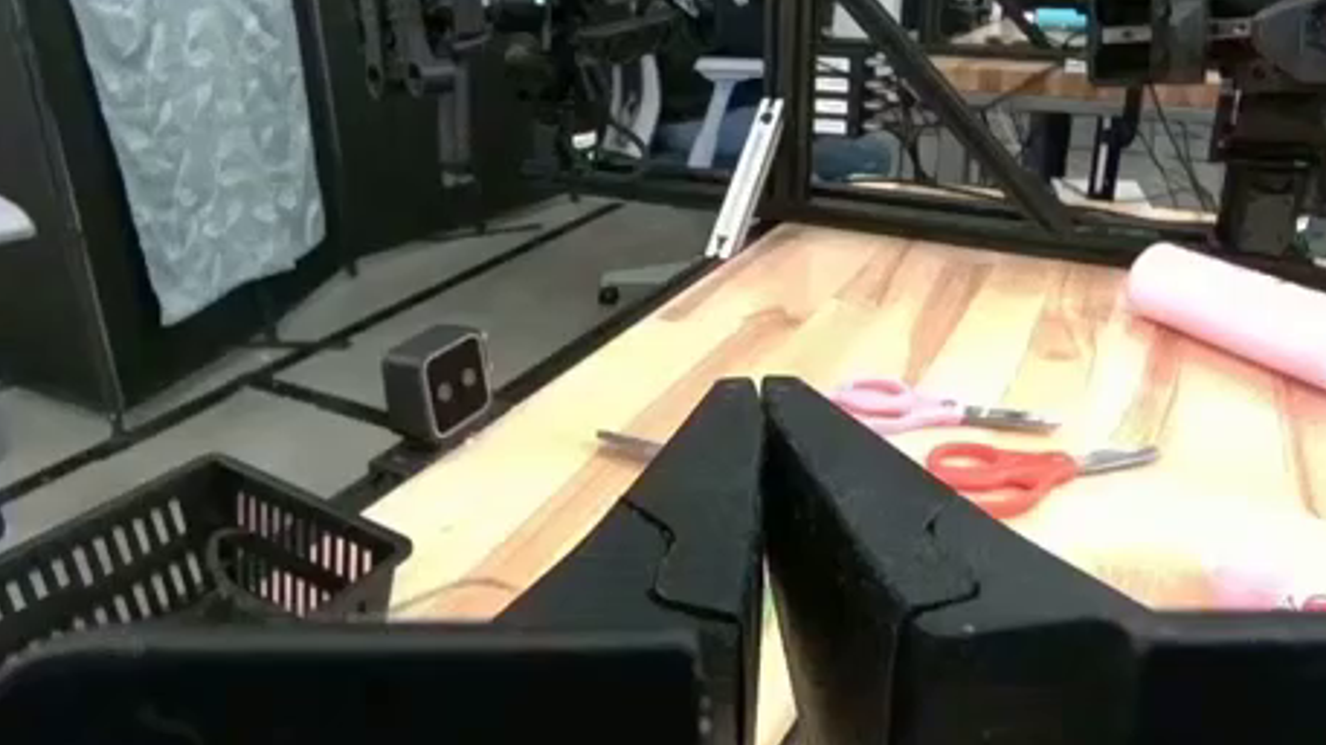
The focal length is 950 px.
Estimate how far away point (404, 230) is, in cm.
318.8
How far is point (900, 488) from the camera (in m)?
0.078
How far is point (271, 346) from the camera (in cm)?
258.3
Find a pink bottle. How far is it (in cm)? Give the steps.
Pixel: (1281, 323)
Edge pixels: (1267, 366), (1292, 286)
Apparent span = sqrt((1292 - 1267)^2 + (366 - 286)^2) = 84 px
Physical span ≈ 4.7 cm
Depth = focal length * physical span / apparent span = 950 * 4.7 / 84 = 53.2 cm
